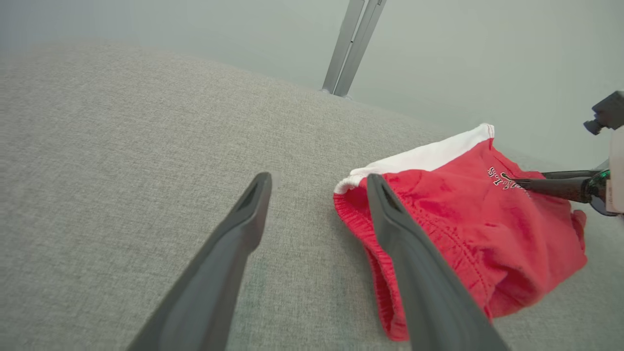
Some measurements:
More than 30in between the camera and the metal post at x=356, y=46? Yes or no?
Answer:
no
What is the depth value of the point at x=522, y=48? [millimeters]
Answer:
552mm
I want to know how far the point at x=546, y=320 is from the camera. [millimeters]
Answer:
166mm
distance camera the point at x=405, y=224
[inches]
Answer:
3.0in
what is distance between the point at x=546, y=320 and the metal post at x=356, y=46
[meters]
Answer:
0.587m
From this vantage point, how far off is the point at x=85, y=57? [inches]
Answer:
10.0in
